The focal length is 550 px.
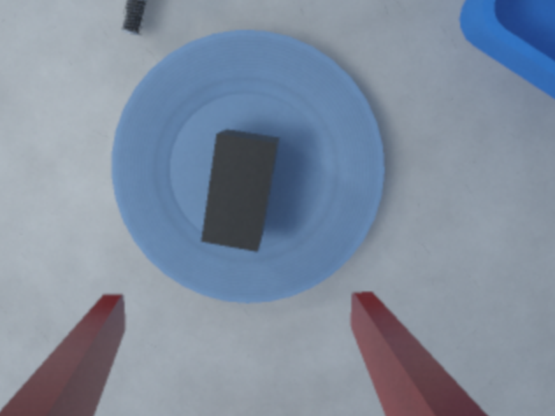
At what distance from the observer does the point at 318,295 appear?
0.458 meters

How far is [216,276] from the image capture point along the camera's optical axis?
44.6 centimetres

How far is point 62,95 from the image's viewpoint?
43.4 centimetres

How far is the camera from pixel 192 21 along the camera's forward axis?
420 mm

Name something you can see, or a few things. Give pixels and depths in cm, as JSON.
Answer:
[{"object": "block", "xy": [239, 188], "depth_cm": 38.4}, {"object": "plate", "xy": [308, 174], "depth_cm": 43.4}]

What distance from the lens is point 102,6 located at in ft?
1.378

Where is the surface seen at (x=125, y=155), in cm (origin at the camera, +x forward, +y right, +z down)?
(42.8, -12.0, -4.1)

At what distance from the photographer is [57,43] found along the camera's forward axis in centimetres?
42.7

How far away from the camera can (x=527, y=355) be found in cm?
45.9

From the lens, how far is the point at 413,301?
45.5 cm

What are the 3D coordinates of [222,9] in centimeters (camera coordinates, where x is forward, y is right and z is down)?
(41.7, -4.2, -14.8)
